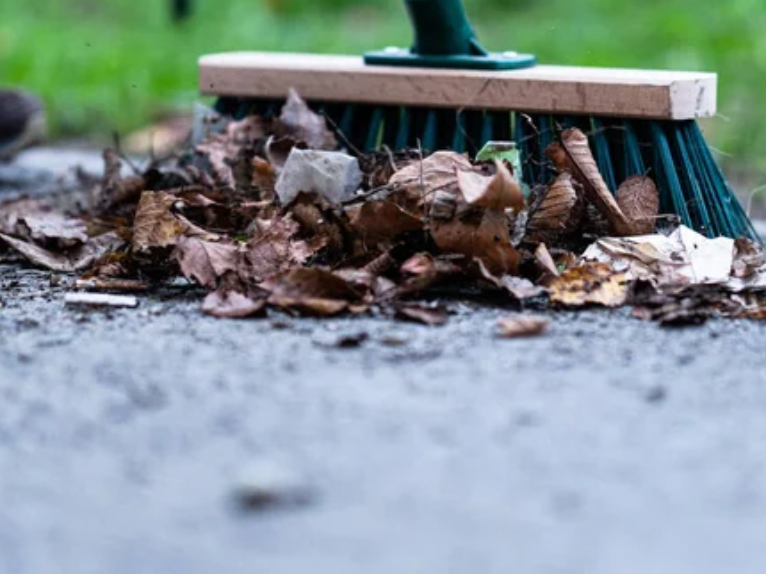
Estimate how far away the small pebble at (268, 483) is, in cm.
133.7
